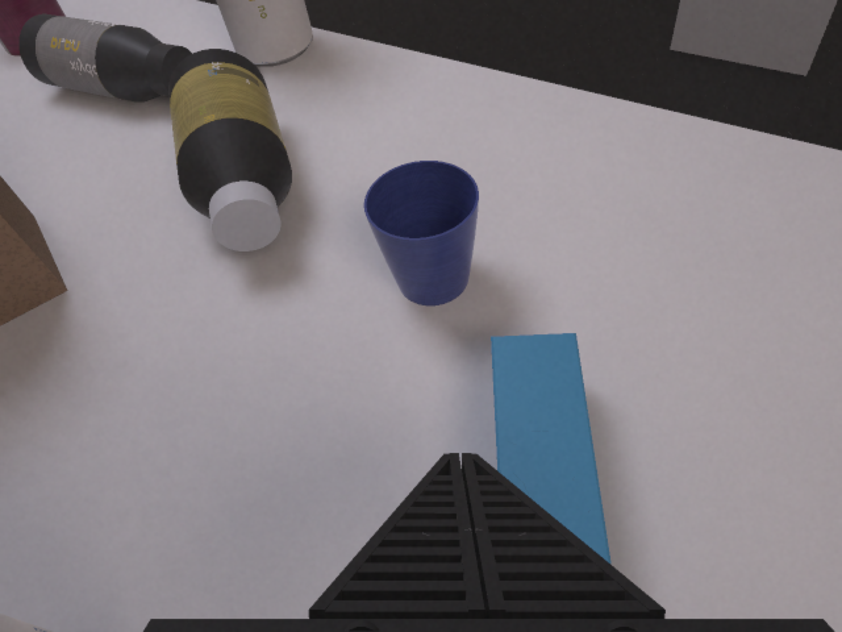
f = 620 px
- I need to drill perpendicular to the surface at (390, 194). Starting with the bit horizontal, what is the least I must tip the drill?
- 7°
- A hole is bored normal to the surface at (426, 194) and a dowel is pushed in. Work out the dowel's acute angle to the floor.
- 7°
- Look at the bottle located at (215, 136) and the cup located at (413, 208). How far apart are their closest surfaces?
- 49 millimeters
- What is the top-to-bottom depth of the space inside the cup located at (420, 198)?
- 42 millimeters
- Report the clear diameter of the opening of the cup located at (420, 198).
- 43 millimeters
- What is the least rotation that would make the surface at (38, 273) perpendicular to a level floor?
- 0°
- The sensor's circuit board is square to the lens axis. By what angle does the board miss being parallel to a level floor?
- 38°
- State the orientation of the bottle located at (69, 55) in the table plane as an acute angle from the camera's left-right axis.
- 24°
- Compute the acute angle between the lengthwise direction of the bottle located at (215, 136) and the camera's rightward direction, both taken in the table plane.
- 72°
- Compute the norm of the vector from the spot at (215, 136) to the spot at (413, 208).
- 95 millimeters
